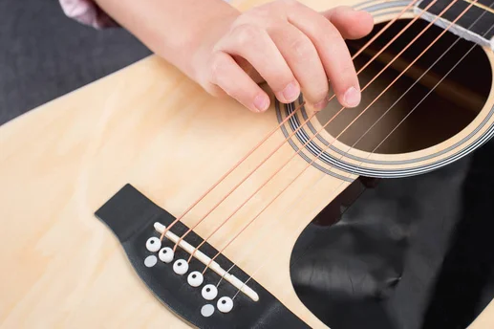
How wide is the soundhole from the gripper's point of view? In millimeters, please. 105
